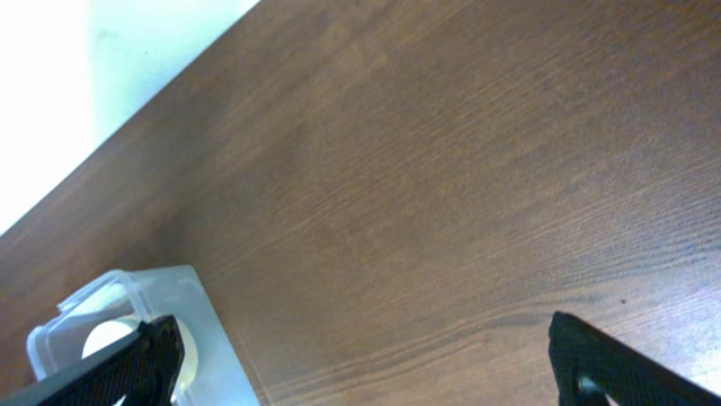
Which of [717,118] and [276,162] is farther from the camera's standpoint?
[276,162]

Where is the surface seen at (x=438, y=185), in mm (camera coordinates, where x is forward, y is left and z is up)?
(340, -76, 15)

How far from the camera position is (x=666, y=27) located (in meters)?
0.276

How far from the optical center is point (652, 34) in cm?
27.9

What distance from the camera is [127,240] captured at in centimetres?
48.9

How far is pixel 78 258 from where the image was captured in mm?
528

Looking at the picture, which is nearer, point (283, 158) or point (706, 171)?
point (706, 171)

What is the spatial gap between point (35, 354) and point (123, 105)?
0.305 metres

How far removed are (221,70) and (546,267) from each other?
402mm

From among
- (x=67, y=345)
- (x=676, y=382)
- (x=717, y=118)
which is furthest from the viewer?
(x=67, y=345)

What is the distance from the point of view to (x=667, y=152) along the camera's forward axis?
0.910 feet

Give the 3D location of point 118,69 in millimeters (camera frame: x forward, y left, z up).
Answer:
(409, 269, 149)

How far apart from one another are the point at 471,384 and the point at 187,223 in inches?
14.32

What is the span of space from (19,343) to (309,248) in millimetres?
557

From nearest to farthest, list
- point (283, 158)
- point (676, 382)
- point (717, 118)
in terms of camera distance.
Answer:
point (676, 382)
point (717, 118)
point (283, 158)

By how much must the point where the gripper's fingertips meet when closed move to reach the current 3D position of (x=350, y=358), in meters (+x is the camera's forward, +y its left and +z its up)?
(0.280, 0.006, -0.126)

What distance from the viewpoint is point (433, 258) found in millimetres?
343

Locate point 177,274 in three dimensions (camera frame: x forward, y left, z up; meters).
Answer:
(0.416, 0.205, -0.083)

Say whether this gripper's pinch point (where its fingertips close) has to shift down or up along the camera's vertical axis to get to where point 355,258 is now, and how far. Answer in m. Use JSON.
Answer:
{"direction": "down", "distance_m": 0.023}

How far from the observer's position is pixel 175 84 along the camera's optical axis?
1.493 ft

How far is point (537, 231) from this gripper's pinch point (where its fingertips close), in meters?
0.266

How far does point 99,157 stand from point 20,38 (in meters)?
0.199

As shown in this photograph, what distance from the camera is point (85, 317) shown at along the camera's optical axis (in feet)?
1.414

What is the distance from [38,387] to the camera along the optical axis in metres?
0.063

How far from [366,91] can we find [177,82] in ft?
0.831

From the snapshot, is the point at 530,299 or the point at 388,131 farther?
the point at 388,131

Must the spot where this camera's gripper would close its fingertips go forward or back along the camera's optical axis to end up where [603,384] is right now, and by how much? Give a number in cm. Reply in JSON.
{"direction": "back", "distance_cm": 2.4}
